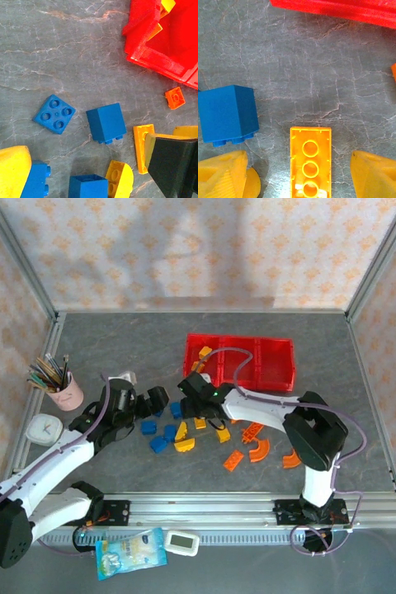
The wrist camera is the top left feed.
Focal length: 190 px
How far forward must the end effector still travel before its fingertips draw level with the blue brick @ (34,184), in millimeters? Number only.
36

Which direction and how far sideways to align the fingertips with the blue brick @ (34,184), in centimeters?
left: 7

